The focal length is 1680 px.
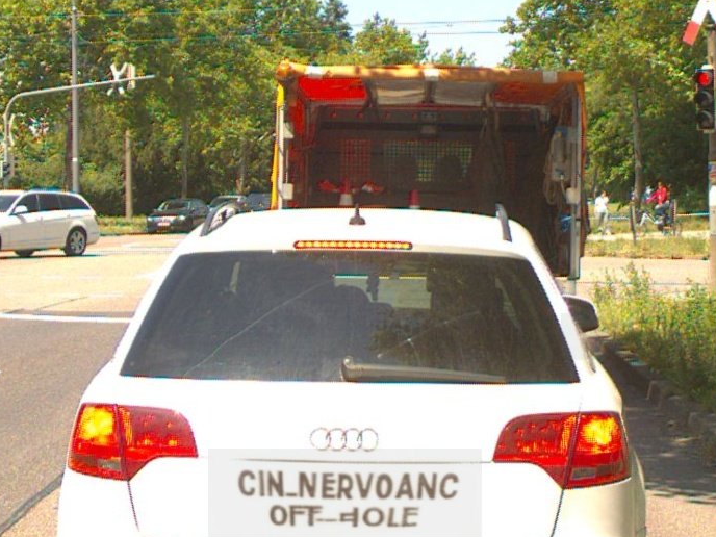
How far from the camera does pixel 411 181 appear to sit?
15.0m

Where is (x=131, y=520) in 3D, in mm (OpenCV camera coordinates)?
(-587, 622, 4405)

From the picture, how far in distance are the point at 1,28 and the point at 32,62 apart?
192cm

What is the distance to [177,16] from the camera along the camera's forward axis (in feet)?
255

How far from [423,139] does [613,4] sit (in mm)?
51514

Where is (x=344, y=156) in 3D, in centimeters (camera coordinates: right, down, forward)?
(-12, -96, 1509)

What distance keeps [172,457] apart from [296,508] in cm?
35

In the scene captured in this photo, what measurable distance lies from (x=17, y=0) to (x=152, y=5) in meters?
6.82

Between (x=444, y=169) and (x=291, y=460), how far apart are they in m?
10.8

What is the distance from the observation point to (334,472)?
4340 mm

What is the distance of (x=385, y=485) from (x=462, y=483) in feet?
0.67

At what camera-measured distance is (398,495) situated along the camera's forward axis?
14.6 feet

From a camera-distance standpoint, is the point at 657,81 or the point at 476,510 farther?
the point at 657,81

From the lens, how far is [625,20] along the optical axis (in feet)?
212

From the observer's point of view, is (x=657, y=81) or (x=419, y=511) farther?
(x=657, y=81)

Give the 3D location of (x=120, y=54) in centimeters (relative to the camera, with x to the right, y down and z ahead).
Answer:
(-1067, -919, 7536)

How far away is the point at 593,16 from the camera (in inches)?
2700

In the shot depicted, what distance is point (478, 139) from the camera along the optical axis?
1497 centimetres

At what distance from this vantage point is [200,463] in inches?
172

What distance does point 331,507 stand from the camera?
4193 millimetres
